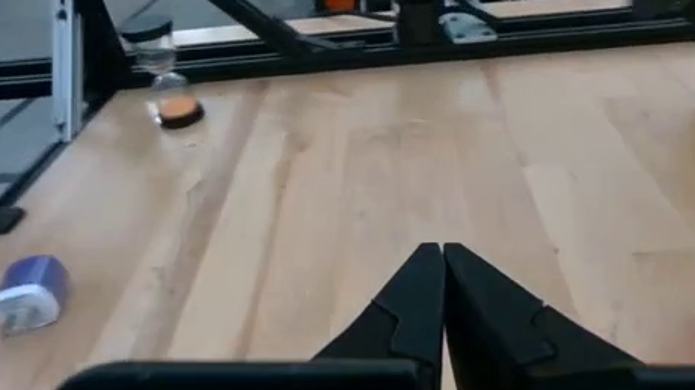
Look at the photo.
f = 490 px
Q1. For this photo, is the surface at <623, 201> or the surface at <367, 77> closer to the camera?
A1. surface at <623, 201>

Q2. Is the surface at <356, 101> further away from the camera than the surface at <388, 301>? Yes or no?
A2. Yes

Q3. What's nearer the camera in this picture, the surface at <317, 366> or the surface at <159, 329>?
A3. surface at <317, 366>

Q4. If you stretched a string from the surface at <623, 201> straight to the surface at <367, 77>, how long would it be? Measure in inches. Digits only.
A4. 11.6

Q5. How far from the camera would you say the surface at <247, 274> is? Measure in inches. Digits only.
A5. 13.0

Q6. In the actual world, the surface at <247, 274> is how far from the surface at <317, 366>? Measure in inches. Digits only.
A6. 11.9

Q7. In the actual world, the surface at <159, 329> is how far from the surface at <388, 301>? Measure in inches. Digits only.
A7. 10.5

